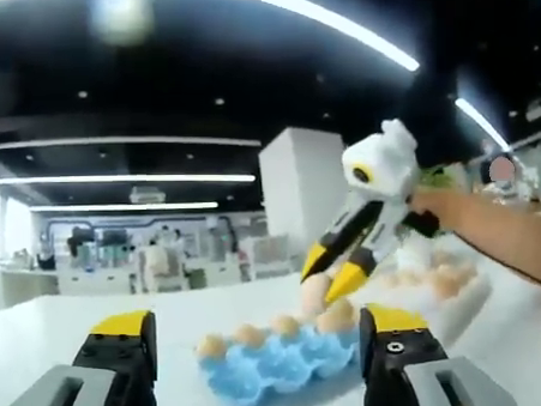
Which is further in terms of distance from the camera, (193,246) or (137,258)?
(193,246)

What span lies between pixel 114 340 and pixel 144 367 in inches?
0.71

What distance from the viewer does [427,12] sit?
70.08 inches

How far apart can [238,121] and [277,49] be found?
54.55 inches

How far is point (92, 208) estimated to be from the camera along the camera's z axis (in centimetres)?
487.3

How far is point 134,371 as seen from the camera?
57mm

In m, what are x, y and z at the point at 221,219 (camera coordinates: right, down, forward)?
(-1.116, 0.386, 5.754)

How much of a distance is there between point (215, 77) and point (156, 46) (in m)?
0.82

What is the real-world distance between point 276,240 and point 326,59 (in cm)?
219.0

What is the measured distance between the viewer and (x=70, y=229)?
460.9cm

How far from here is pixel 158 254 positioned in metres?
2.01

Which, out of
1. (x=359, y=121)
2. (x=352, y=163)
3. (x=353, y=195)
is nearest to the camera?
(x=352, y=163)

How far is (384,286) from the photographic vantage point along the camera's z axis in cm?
45.6

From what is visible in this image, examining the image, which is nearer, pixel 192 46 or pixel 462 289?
pixel 462 289

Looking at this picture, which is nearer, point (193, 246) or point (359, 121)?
point (359, 121)

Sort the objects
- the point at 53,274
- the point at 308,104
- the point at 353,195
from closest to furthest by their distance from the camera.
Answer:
the point at 353,195, the point at 53,274, the point at 308,104

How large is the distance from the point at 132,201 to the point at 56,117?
9.732 feet

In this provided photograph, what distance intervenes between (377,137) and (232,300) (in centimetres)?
64.4

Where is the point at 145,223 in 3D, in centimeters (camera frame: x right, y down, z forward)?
(-274.9, 46.9, 518.1)

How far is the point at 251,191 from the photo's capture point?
5639 mm

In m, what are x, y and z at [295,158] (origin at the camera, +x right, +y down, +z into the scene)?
(0.362, -0.629, 3.598)

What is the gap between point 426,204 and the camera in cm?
25.6

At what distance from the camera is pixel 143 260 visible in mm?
1998
